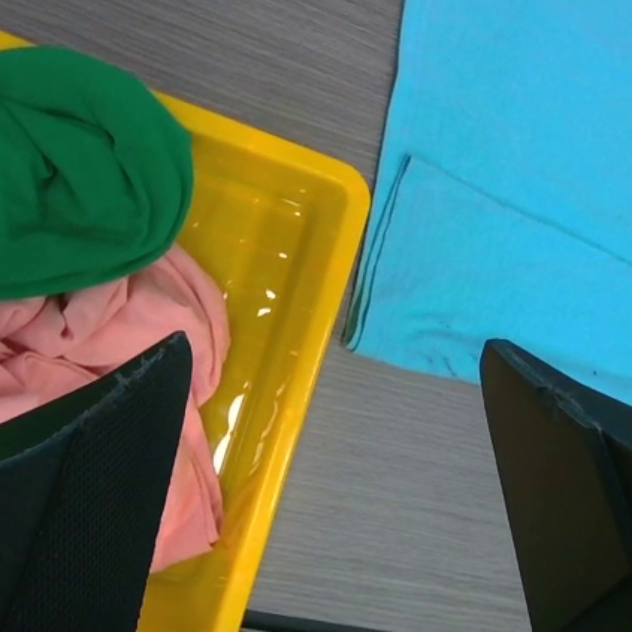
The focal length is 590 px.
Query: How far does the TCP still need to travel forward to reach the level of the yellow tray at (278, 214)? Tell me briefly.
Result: The yellow tray: 6.3in.
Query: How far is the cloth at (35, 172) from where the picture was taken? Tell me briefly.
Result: The depth is 9.4in.
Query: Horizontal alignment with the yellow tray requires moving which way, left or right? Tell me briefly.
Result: Left, judging by the image.
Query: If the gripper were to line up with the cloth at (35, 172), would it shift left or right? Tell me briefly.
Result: Left, no doubt.
